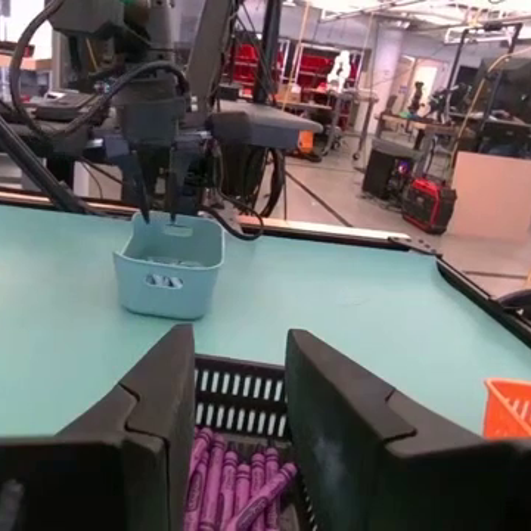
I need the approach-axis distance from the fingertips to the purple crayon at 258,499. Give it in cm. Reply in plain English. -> The gripper's remaining advance to be level with the purple crayon at 258,499 is 10.1 cm.
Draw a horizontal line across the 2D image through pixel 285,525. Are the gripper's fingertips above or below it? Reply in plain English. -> In the 2D image, the gripper's fingertips are above pixel 285,525.
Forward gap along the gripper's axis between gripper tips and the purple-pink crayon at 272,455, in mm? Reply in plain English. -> Along where the gripper points, the separation between its tips and the purple-pink crayon at 272,455 is 142 mm.
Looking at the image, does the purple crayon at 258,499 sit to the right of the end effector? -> Yes
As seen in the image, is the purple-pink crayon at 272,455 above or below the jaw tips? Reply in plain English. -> In the image, the purple-pink crayon at 272,455 is below the jaw tips.
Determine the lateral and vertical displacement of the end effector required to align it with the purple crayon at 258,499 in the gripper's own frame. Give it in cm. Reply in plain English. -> The sideways and vertical offset from the gripper's axis to the purple crayon at 258,499 is 2.1 cm to the right and 15.1 cm down.
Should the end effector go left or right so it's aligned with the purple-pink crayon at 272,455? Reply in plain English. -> To bring the tool in line with the purple-pink crayon at 272,455, nudge it right.
